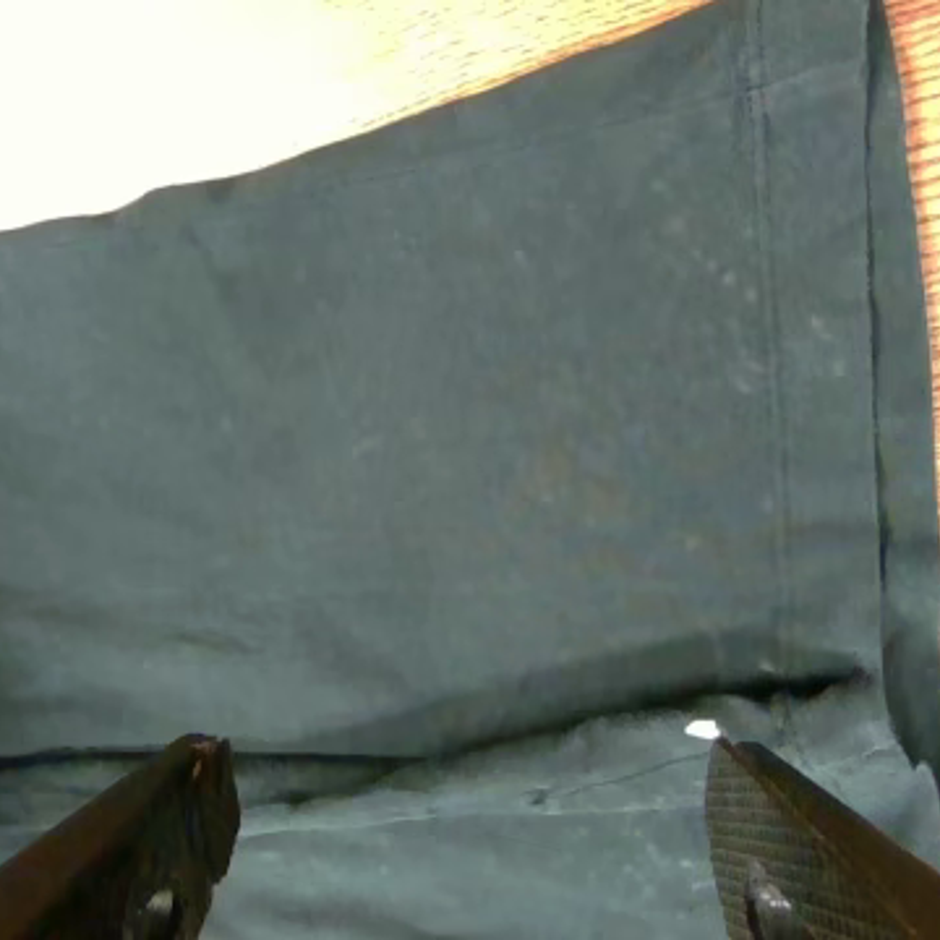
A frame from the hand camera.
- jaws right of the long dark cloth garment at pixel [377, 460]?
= yep
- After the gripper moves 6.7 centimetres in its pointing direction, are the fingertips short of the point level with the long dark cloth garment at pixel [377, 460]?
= yep
